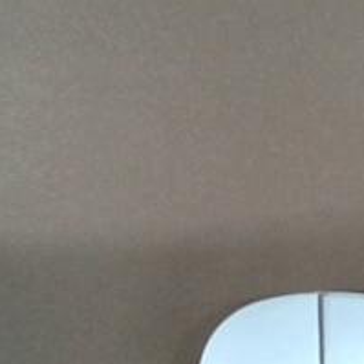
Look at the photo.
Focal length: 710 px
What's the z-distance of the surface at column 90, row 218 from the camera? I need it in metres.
0.168 metres

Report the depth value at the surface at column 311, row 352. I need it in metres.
0.138 metres

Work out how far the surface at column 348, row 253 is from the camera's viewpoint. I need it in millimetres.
156 millimetres

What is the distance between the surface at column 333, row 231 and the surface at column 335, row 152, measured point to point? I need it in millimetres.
17 millimetres

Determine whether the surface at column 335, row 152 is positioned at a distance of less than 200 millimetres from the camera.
yes

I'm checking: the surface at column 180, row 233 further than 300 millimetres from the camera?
no

